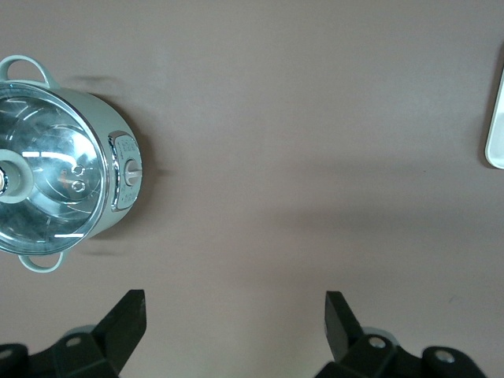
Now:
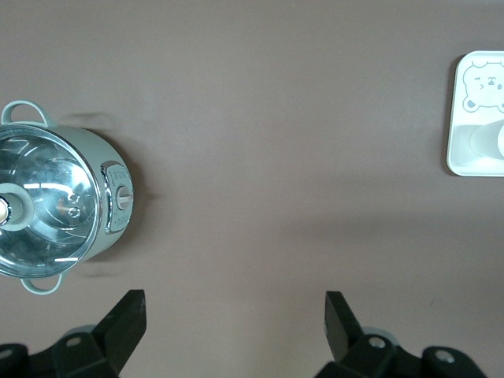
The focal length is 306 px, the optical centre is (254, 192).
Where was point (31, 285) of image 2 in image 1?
[29, 262]
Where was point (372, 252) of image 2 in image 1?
[395, 244]
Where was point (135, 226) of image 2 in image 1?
[142, 203]
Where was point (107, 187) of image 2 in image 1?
[115, 160]
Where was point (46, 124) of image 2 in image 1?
[47, 85]
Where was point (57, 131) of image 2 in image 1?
[60, 93]
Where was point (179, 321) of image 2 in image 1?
[185, 305]
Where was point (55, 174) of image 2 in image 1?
[57, 142]
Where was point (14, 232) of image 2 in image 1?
[11, 205]
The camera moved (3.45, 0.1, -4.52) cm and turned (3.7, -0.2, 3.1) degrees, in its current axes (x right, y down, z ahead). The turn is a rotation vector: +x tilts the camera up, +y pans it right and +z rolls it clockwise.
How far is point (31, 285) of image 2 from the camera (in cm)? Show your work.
Match in image 1: (29, 262)
Lens distortion: small
Without the rotation = (29, 262) rotated by (-3.7, 0.2, -3.1) degrees = (31, 295)
Shift in y = 295 - 285 = 10 px
Pixels from centre = 295 - 192 = 103 px
Depth = (focal length * move down - pixels from centre * move ahead) / shift = (306 * 0.1 - 103 * (-4.52)) / 10 = (30.6 - (-465.56)) / 10 = 496.16 / 10 = 49.6 cm
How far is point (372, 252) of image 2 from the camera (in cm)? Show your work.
Match in image 1: (395, 244)
Lens distortion: small
Without the rotation = (395, 244) rotated by (-3.7, 0.2, -3.1) degrees = (401, 257)
Shift in x = 401 - 372 = 29 px
Pixels from centre = 401 - 254 = 147 px
Depth = (focal length * move right - pixels from centre * move ahead) / shift = (306 * 3.45 - 147 * (-4.52)) / 29 = (1055.7 - (-664.44)) / 29 = 1720.14 / 29 = 59.3 cm
